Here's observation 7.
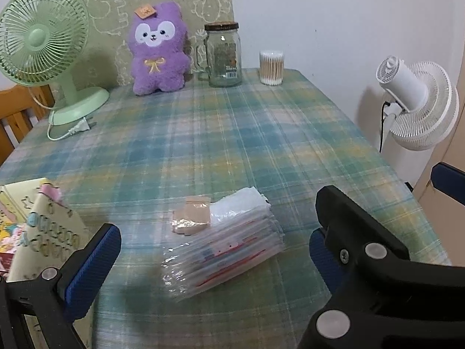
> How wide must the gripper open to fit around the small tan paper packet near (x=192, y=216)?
36 mm
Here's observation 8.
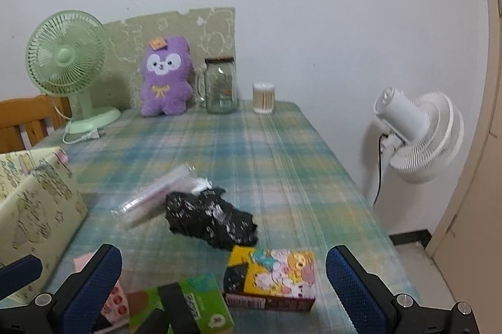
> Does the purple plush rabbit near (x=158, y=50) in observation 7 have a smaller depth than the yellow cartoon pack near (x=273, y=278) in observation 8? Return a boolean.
false
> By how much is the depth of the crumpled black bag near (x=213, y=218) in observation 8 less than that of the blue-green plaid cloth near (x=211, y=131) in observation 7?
108 mm
